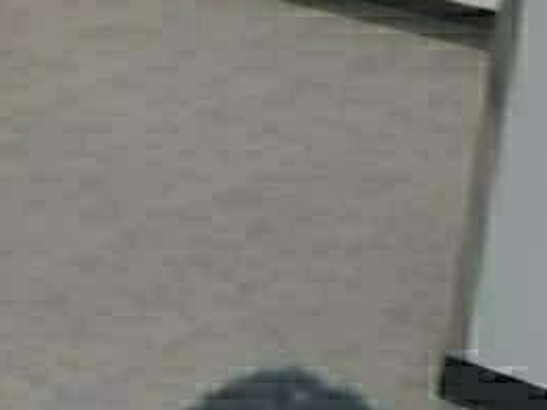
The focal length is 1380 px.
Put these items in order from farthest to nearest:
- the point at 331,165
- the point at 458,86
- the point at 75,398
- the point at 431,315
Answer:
the point at 458,86
the point at 331,165
the point at 431,315
the point at 75,398

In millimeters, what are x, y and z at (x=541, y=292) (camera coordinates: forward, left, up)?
(2072, -402, -130)

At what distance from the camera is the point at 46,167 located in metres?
3.096

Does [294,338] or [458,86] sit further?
[458,86]

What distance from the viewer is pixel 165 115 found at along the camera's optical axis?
11.550ft

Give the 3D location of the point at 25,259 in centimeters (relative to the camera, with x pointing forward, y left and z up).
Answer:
(258.7, 45.8, -10.1)

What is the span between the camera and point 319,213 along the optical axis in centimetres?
294.2

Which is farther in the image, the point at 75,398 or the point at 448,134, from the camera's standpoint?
the point at 448,134

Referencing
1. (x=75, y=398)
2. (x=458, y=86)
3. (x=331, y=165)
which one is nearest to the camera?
(x=75, y=398)

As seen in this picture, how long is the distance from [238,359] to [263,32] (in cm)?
236.2

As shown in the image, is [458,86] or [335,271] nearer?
[335,271]

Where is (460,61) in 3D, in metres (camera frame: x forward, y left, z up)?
(4.366, -0.580, 0.443)

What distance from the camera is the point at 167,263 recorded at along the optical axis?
2609 millimetres

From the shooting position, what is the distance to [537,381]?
210.2 cm

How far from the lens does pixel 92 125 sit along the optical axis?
3413 millimetres

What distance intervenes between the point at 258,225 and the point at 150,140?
0.584 metres

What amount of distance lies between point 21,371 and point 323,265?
71.9 centimetres

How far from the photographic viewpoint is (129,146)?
326.7 cm

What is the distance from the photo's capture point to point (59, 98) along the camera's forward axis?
360.6 centimetres

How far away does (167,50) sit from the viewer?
4116mm

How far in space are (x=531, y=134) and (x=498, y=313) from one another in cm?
28.4

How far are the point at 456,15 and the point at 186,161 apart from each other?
2051 mm

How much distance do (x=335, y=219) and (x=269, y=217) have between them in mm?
144
